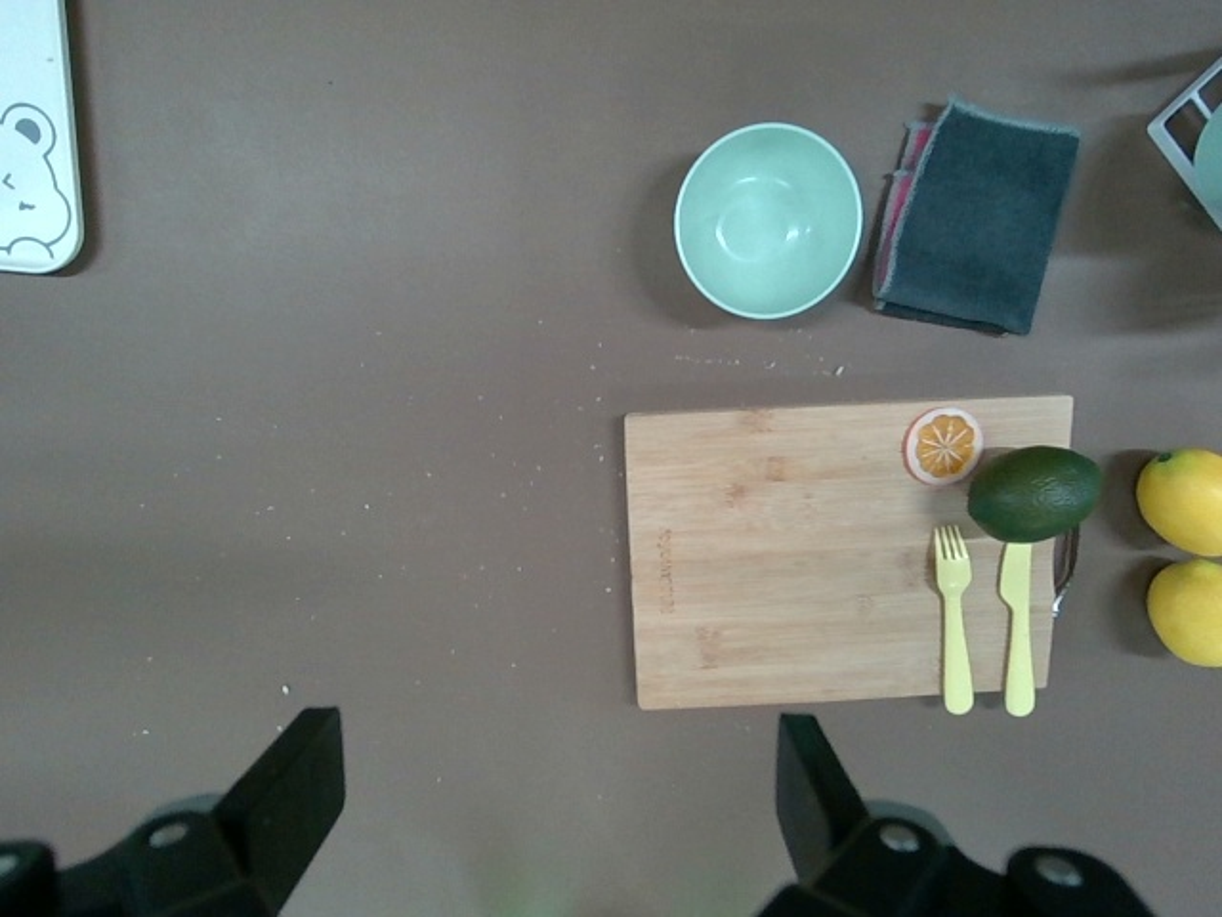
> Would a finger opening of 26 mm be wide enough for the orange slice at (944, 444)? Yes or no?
No.
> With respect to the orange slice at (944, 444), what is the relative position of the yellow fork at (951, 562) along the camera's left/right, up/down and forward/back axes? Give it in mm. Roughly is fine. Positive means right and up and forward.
[12, -88, 13]
